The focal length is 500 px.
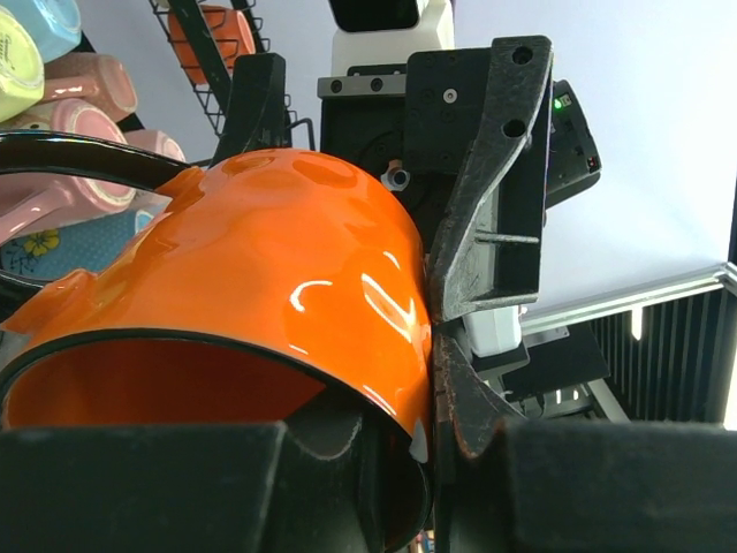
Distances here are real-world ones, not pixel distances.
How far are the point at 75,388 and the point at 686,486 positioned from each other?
12.0 cm

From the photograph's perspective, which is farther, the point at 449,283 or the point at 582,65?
the point at 582,65

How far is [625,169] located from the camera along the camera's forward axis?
2.625 feet

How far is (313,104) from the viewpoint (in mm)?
724

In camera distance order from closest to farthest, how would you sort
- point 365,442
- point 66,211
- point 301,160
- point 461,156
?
point 365,442 < point 301,160 < point 461,156 < point 66,211

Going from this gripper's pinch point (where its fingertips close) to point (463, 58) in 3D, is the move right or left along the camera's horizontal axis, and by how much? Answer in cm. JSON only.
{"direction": "right", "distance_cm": 2.7}

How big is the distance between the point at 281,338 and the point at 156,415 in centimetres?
6.2

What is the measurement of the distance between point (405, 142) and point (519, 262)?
7.1cm

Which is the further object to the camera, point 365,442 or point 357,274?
point 357,274

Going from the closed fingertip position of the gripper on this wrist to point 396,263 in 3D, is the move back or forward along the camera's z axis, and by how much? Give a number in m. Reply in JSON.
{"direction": "back", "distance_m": 0.033}

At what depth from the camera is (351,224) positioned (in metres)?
0.114

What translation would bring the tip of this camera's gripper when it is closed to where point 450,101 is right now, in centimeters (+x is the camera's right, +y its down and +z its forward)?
(2.2, -9.1, 5.5)

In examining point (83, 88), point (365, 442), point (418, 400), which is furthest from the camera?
point (83, 88)

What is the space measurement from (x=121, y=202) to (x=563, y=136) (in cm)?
32.7

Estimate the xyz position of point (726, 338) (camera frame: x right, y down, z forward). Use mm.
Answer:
(1844, 318, 2387)

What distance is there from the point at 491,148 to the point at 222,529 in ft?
0.510

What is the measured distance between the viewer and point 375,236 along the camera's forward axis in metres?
0.116

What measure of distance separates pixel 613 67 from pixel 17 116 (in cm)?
73.8

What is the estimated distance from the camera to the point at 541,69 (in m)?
0.174

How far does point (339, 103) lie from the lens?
0.234 meters

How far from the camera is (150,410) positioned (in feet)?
0.415

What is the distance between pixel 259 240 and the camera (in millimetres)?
98

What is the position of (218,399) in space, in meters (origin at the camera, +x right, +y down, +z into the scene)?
(-0.039, 0.032, 0.133)

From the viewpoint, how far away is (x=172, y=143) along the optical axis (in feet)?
1.729

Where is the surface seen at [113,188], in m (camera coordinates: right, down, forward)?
(-0.192, -0.067, 0.395)

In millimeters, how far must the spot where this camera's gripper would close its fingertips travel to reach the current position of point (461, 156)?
91

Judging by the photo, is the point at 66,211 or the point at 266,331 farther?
the point at 66,211
